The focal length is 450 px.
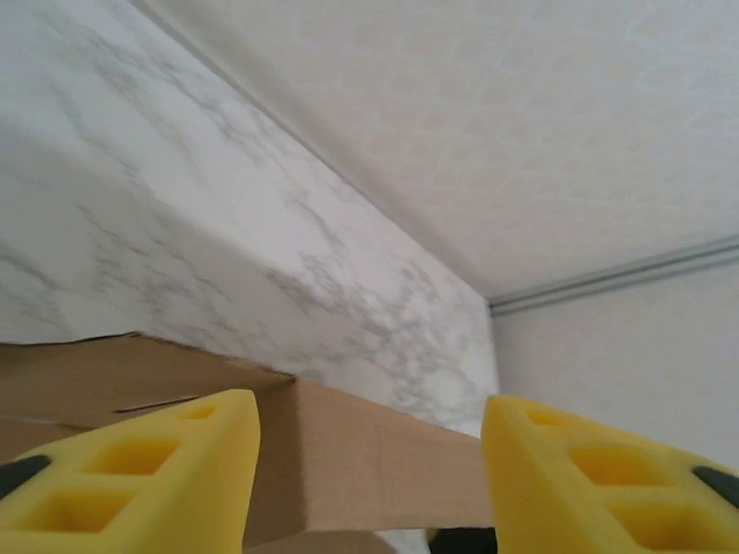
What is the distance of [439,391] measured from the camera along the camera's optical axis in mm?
607

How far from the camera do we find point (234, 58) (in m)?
0.422

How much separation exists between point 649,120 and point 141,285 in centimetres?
52.0

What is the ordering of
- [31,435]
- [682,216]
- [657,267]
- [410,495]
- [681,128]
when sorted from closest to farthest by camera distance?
[410,495] < [31,435] < [681,128] < [682,216] < [657,267]

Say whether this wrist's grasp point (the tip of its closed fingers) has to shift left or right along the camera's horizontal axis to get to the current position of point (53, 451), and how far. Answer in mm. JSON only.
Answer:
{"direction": "left", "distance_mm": 48}

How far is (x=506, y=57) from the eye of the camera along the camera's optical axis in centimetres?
41.6

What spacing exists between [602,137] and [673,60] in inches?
4.11

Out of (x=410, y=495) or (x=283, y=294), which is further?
(x=283, y=294)

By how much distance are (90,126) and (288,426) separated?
25.9cm

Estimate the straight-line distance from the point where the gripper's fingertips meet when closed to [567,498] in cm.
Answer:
4.5

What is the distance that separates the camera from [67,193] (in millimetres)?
270

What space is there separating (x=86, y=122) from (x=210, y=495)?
0.305m

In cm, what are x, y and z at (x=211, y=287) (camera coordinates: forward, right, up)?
(34.2, -11.8, -1.0)

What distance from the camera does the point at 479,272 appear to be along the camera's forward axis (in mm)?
821

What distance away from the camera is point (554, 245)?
731 millimetres

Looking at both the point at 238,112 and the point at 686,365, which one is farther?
the point at 686,365

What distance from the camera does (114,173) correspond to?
0.300 meters

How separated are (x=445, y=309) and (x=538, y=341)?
0.897 feet

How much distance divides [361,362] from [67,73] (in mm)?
347

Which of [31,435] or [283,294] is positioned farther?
[283,294]

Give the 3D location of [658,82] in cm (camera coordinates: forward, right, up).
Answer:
(43.8, 28.5, 18.8)

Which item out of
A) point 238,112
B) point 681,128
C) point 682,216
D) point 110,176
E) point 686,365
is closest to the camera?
point 110,176

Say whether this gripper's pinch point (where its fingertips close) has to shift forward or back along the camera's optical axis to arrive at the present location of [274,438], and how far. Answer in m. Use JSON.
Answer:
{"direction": "forward", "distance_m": 0.054}

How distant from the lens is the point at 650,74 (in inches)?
16.91

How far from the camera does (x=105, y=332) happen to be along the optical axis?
0.877ft

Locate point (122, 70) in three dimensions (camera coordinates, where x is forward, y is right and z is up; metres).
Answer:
(0.326, -0.179, 0.149)

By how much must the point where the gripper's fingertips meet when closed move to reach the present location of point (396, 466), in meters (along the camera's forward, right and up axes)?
(0.090, 0.011, -0.049)
